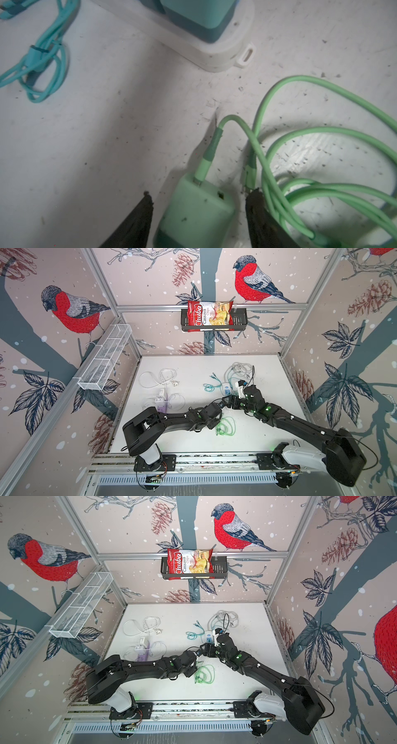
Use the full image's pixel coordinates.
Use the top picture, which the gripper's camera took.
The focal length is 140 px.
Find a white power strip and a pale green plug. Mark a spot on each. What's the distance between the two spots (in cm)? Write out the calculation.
White power strip: pixel (214, 54), depth ≈ 9.3 cm
Pale green plug: pixel (197, 214), depth ≈ 8.5 cm
Offset across the image ≈ 9.6 cm
Depth offset = 9.3 - 8.5 = 0.8 cm
Distance = √(offset across the image² + depth offset²) = √(9.6² + 0.8²) = 9.6 cm
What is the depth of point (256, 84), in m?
0.113
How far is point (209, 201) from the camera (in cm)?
8.5
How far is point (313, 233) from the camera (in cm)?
8.7
